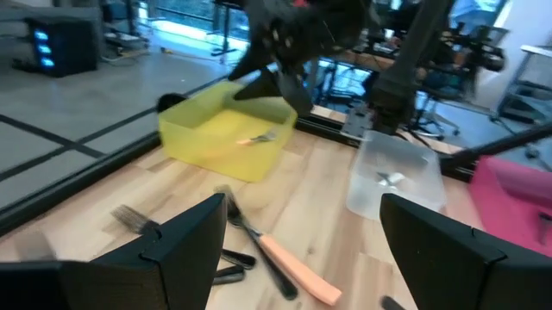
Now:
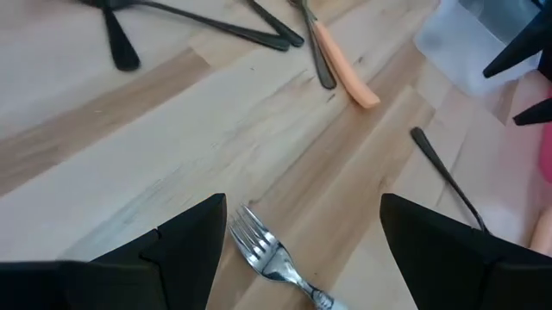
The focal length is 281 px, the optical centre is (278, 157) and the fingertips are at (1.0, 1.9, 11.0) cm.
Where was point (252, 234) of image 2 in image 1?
out of view
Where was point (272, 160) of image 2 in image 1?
out of view
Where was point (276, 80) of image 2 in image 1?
out of view
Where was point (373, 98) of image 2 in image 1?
[335, 293]
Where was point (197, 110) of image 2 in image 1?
out of view
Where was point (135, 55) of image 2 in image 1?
out of view
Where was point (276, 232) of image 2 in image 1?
out of view
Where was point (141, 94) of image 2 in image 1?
out of view
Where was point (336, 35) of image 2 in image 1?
[281, 239]
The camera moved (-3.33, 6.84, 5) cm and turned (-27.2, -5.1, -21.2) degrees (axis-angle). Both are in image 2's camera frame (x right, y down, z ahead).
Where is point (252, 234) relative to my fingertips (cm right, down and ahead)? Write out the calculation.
In image 1: out of view, so can't triangulate
Depth ≈ 18.1 cm
Right of the camera = (x − centre x) × depth / focal length = (252 − 278) × 18.1 / 281 = -1.7 cm
Down from the camera = (y − centre y) × depth / focal length = (234 − 157) × 18.1 / 281 = 5.0 cm
From the fingertips = (right, down, depth) − fingertips = (-1.7, 5.0, 18.1) − (1.0, 1.9, 11.0) = (-2.7, 3.1, 7.1) cm
If I closed now, would that point be between the fingertips? no
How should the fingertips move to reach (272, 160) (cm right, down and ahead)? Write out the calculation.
In image 1: out of view, so can't triangulate
Depth ≈ 21.2 cm
Right of the camera = (x − centre x) × depth / focal length = (272 − 278) × 21.2 / 281 = -0.5 cm
Down from the camera = (y − centre y) × depth / focal length = (160 − 157) × 21.2 / 281 = 0.2 cm
From the fingertips = (right, down, depth) − fingertips = (-0.5, 0.2, 21.2) − (1.0, 1.9, 11.0) = (-1.5, -1.7, 10.2) cm
If I closed now, would that point be between the fingertips? no
